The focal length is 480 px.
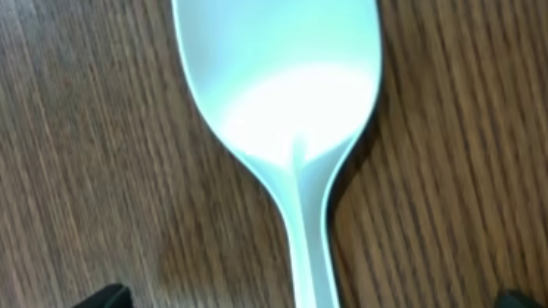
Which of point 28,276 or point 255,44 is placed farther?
point 28,276

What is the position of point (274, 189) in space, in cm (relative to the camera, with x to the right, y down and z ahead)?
(0.0, 0.7, 9.5)

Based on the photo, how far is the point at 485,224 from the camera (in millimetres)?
95

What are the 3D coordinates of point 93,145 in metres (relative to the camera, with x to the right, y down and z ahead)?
(-0.039, -0.002, 0.107)

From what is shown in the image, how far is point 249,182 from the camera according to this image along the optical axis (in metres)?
0.102

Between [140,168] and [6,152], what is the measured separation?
0.031 metres

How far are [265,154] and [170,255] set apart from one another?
3.4 cm

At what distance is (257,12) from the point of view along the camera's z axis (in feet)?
0.289

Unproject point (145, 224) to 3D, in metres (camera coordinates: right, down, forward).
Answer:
(-0.028, 0.015, 0.108)

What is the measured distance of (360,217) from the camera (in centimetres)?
9.9

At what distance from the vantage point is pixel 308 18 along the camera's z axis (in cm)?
8.7

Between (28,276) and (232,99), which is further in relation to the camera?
(28,276)

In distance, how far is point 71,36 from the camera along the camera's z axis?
0.341 ft

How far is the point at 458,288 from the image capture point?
0.097 metres

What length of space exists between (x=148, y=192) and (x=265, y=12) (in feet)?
0.153

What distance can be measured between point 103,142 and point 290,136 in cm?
4.3

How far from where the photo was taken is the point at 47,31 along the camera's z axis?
105 millimetres

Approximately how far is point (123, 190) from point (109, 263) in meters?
0.017

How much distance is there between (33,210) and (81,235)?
1.3 cm

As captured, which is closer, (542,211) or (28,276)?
(542,211)

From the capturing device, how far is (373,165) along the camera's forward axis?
3.81 inches
